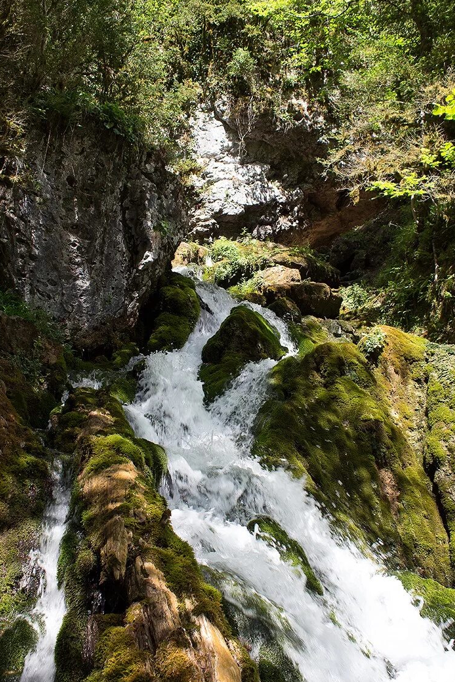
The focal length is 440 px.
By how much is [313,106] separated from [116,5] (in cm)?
1058

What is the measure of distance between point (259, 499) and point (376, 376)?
3.93m

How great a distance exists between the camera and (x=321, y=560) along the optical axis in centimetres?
539

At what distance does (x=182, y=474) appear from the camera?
6.02 meters

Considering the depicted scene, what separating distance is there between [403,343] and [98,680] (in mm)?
7987

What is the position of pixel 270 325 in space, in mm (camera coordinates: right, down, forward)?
(1210, -441, 12442)

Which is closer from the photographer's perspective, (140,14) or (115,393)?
(115,393)

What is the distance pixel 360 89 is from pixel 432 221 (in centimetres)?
595

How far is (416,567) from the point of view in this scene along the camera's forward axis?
6284 mm

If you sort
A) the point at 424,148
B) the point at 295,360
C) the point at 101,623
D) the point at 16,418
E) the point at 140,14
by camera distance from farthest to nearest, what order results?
1. the point at 140,14
2. the point at 424,148
3. the point at 295,360
4. the point at 16,418
5. the point at 101,623

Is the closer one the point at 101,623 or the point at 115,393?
the point at 101,623

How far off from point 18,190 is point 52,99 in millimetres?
1991

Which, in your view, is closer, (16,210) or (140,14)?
(16,210)

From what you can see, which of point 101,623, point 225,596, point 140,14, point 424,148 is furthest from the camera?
point 140,14

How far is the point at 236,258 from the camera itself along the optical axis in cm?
1661

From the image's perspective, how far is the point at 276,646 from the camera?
3694mm

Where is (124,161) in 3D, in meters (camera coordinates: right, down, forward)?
(-2.40, -4.22, 10.37)

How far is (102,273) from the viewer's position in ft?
31.5

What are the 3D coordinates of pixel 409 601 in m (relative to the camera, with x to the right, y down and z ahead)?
(2.20, 3.15, 5.29)

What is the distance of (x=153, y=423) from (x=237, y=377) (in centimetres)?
208

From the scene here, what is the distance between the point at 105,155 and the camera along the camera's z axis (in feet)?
32.1

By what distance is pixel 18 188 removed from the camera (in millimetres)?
8268

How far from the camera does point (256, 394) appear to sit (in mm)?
8398
